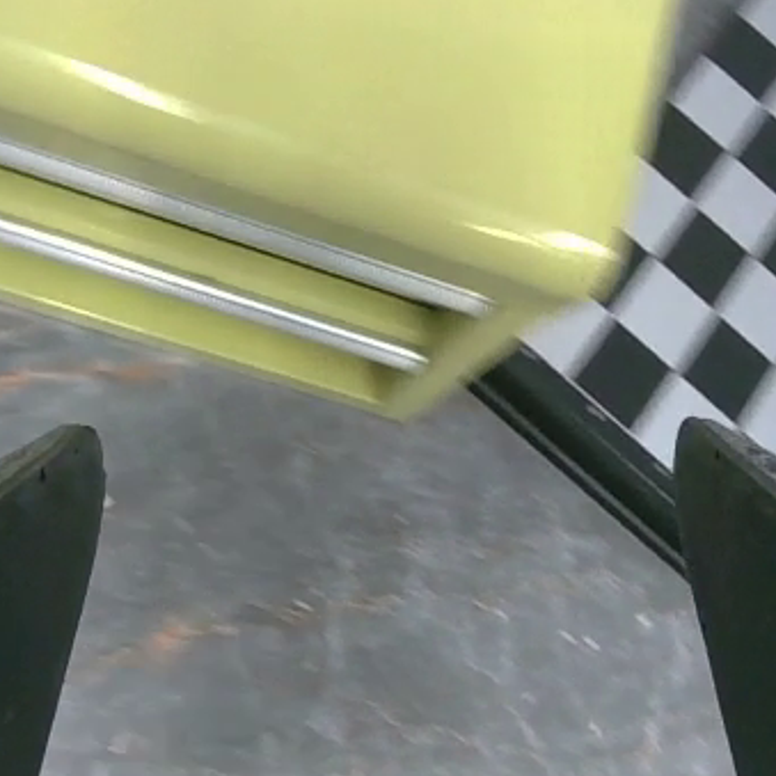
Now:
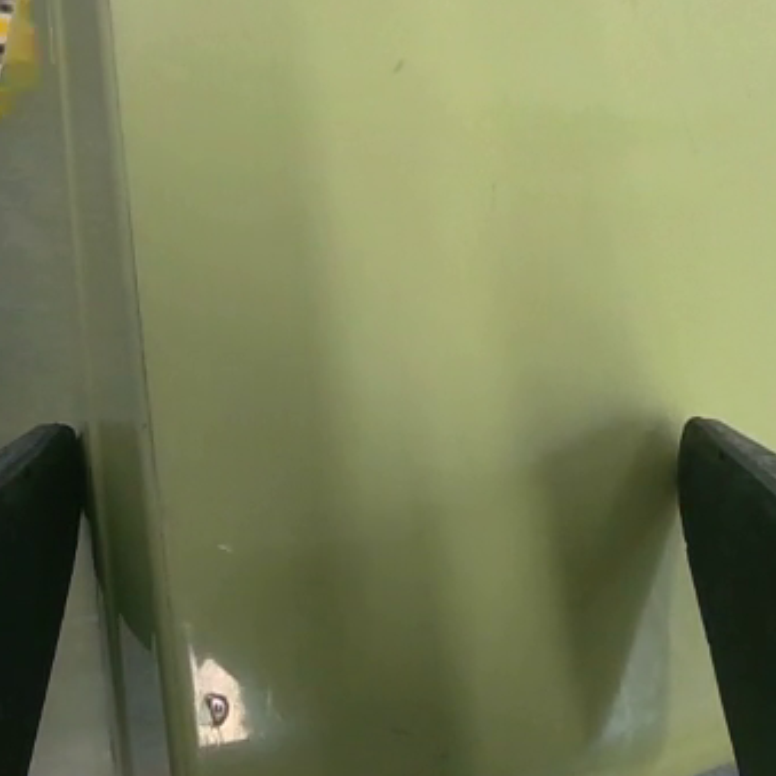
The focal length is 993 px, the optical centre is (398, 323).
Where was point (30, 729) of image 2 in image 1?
on the gripper
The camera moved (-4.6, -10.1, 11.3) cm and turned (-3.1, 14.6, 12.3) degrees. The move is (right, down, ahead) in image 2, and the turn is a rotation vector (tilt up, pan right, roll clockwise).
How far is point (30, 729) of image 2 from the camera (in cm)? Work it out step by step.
Match in image 1: it moves with the camera, so can't triangulate
Estimated depth ≈ 11.9 cm
